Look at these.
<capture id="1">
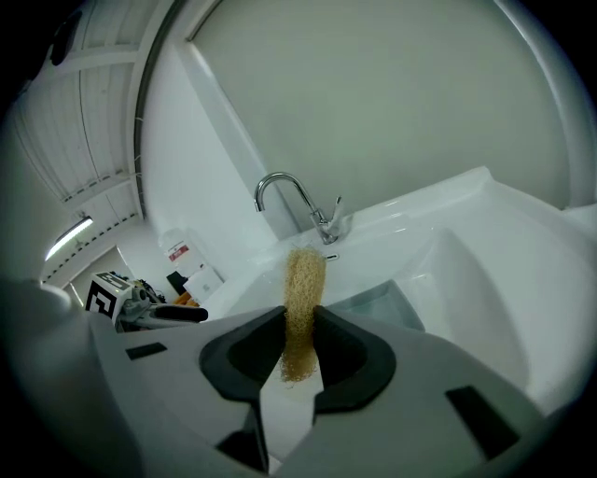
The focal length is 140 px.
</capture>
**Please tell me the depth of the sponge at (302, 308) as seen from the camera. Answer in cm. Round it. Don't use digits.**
Ten centimetres.

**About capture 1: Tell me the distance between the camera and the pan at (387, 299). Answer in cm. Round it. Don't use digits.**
Twenty-eight centimetres.

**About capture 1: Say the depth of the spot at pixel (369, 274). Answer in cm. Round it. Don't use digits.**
Thirty-five centimetres.

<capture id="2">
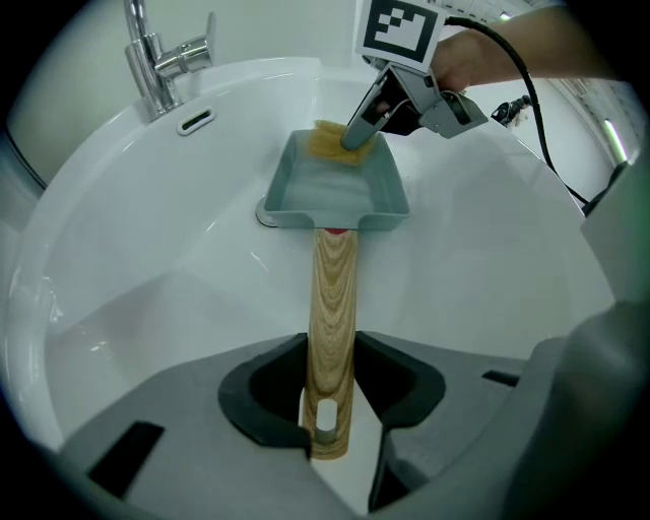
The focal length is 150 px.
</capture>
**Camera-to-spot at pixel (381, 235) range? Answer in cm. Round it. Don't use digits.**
Seventeen centimetres.

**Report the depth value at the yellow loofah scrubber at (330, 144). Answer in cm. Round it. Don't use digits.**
Nineteen centimetres.

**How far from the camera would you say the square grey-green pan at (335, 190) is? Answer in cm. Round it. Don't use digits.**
Twenty-one centimetres.

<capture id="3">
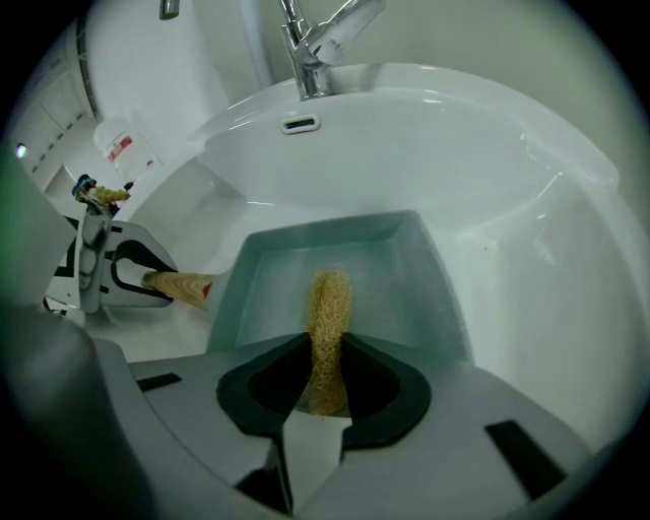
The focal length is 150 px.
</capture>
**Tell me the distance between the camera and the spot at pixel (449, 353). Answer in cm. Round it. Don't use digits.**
Seven centimetres.

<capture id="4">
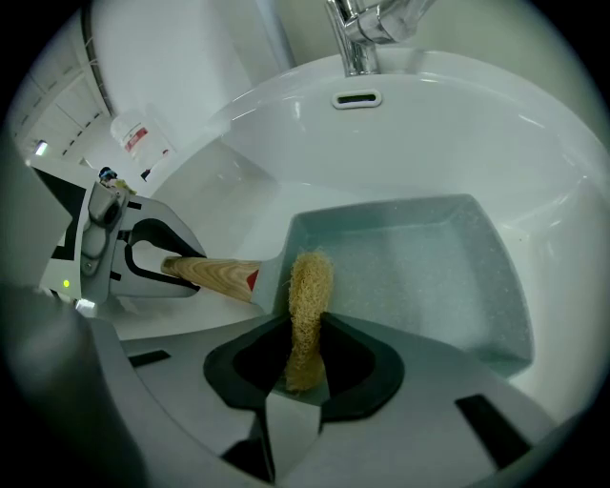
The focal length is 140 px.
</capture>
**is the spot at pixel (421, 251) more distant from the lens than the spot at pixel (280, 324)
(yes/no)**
Yes.

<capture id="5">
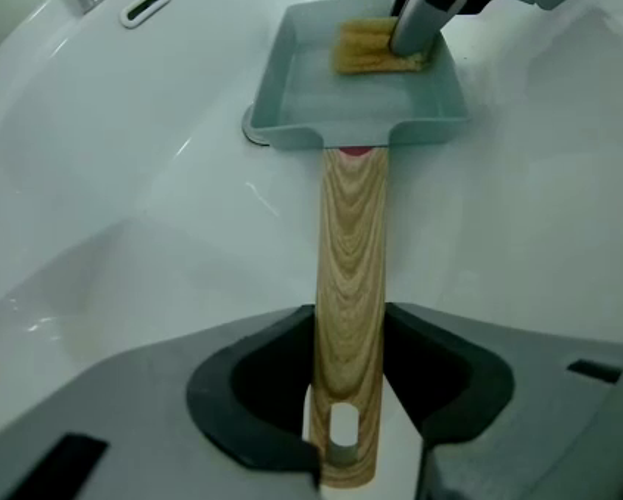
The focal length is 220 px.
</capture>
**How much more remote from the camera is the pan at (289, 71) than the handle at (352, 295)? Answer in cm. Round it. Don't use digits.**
Eight centimetres.

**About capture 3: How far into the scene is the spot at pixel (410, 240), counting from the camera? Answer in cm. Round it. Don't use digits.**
Thirteen centimetres.

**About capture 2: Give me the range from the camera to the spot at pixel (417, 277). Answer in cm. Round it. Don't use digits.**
Fifteen centimetres.

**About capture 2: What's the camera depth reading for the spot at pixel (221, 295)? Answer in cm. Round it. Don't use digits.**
Fourteen centimetres.

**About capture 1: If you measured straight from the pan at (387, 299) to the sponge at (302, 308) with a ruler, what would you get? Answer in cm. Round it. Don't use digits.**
Twenty-nine centimetres.

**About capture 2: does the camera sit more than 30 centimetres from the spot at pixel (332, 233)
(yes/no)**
No.

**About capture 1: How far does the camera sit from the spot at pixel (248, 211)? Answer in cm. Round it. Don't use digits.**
Sixty-one centimetres.

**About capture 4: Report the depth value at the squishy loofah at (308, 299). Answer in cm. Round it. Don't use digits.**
Ten centimetres.

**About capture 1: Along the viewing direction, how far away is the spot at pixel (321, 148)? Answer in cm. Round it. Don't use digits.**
Fifty centimetres.

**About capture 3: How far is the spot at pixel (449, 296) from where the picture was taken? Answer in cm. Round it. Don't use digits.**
Nine centimetres.

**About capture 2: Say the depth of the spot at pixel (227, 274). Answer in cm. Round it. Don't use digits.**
Fifteen centimetres.

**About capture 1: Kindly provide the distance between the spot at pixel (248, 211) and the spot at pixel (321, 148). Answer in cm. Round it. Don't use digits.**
Forty-one centimetres.

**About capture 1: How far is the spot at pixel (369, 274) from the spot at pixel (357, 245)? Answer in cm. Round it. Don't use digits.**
Nine centimetres.

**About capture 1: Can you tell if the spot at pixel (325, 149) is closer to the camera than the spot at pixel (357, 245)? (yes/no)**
No.

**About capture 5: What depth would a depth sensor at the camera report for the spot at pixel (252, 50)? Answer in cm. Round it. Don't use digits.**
Eighteen centimetres.

